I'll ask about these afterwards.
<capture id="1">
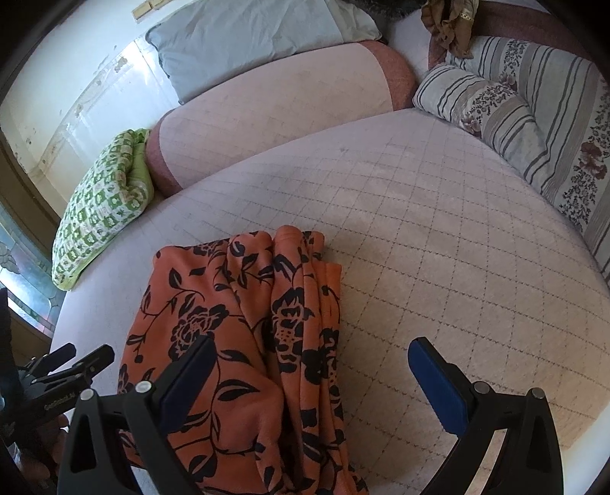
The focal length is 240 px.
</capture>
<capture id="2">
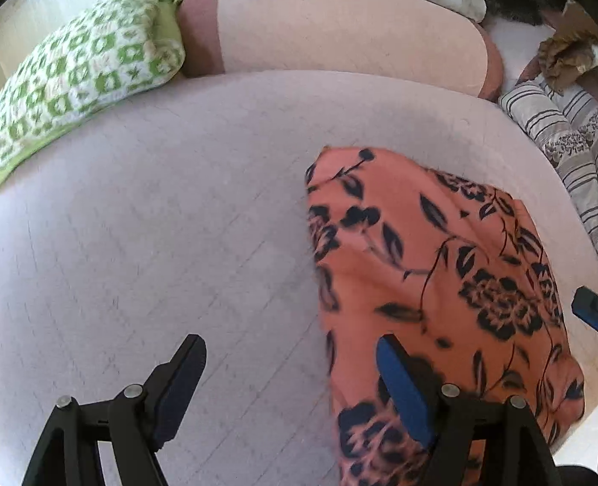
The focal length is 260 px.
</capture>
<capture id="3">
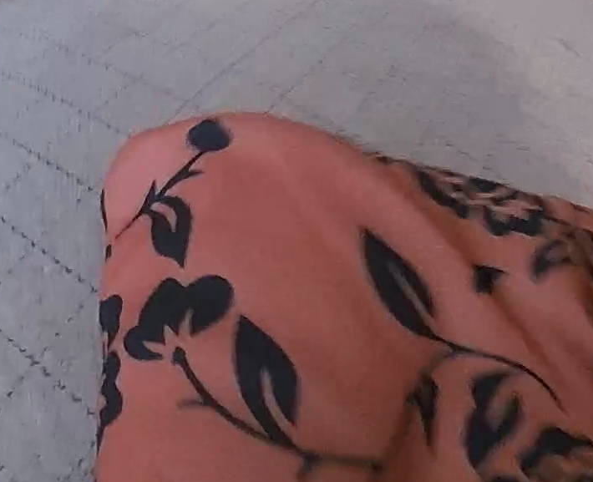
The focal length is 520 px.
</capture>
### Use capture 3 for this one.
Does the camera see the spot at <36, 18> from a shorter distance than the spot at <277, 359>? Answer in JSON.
{"answer": false}

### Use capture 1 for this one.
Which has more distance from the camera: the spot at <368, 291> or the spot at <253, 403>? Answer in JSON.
{"answer": "spot at <368, 291>"}

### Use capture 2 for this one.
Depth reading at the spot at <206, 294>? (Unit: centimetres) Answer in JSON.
{"answer_cm": 17.8}

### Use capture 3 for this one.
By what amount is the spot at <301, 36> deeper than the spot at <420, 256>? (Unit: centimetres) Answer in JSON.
{"answer_cm": 16.3}

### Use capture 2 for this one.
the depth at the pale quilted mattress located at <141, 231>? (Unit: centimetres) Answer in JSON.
{"answer_cm": 21.1}

